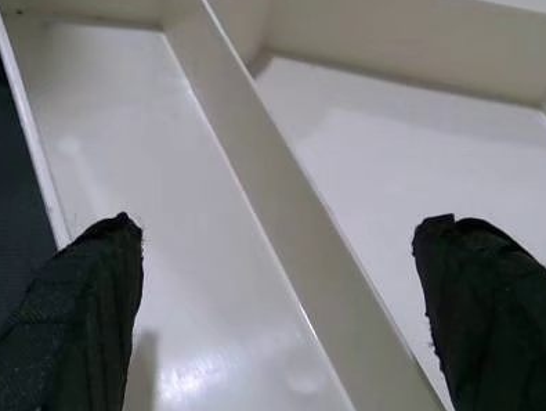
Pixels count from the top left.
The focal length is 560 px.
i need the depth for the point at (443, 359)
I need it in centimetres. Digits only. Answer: 9.6
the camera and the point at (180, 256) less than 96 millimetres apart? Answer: no
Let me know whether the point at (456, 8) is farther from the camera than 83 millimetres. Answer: yes
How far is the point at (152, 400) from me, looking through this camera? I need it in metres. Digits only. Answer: 0.131
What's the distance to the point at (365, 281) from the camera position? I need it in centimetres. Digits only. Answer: 13.1
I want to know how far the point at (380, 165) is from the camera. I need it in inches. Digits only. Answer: 8.0
